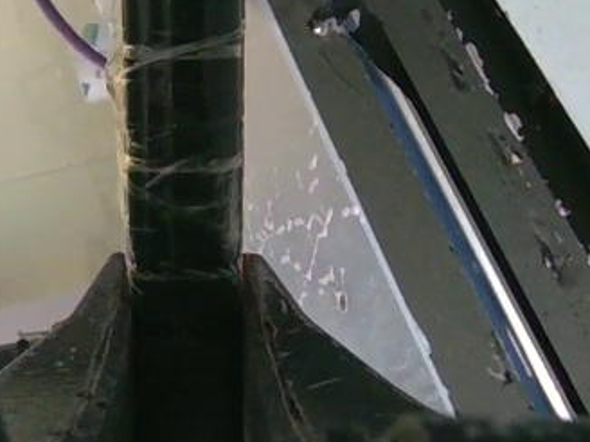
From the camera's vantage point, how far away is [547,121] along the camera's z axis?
25.2 cm

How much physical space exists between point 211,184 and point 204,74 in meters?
0.01

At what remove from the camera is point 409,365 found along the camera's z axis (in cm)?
37.2

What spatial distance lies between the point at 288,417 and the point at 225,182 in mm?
44

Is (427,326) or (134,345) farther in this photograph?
(427,326)

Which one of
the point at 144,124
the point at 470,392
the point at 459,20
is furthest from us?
the point at 470,392

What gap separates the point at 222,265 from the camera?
110mm

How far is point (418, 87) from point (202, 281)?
212mm

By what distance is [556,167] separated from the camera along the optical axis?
0.821 feet

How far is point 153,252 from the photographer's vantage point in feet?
0.35

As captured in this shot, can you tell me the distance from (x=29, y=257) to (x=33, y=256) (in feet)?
0.04

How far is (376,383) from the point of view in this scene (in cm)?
8.6

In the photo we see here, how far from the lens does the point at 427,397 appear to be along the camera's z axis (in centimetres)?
36.5

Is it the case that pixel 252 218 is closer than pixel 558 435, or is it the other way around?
pixel 558 435

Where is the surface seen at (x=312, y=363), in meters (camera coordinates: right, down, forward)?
(0.002, 0.016, 0.090)

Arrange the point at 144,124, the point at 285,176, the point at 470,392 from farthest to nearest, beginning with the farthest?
the point at 285,176
the point at 470,392
the point at 144,124

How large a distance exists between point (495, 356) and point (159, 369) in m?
0.21

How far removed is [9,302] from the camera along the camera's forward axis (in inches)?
77.22

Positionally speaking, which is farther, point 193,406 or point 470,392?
point 470,392

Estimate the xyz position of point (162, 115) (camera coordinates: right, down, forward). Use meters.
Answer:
(-0.018, -0.014, 0.104)

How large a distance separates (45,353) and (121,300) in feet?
0.07

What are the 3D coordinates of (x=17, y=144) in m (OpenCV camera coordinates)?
(-0.601, -0.164, 1.607)

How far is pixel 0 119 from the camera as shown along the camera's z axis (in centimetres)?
154.2
